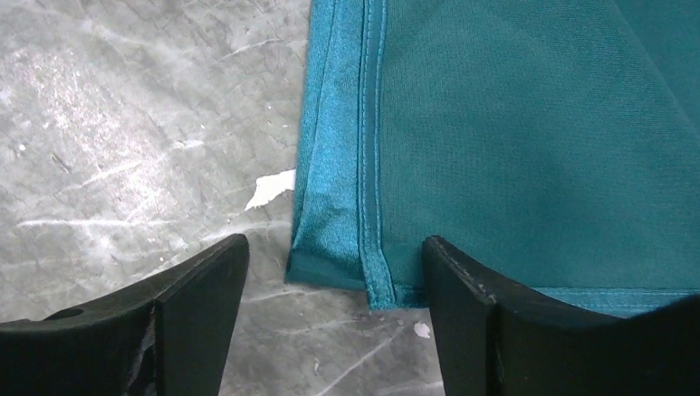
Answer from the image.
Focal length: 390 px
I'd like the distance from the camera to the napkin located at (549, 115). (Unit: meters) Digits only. 0.162
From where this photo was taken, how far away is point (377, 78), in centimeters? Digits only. 14.9
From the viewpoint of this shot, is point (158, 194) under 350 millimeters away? Yes
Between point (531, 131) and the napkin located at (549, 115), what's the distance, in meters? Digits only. 0.010
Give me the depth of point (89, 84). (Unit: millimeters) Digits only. 142
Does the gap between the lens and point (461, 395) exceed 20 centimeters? No
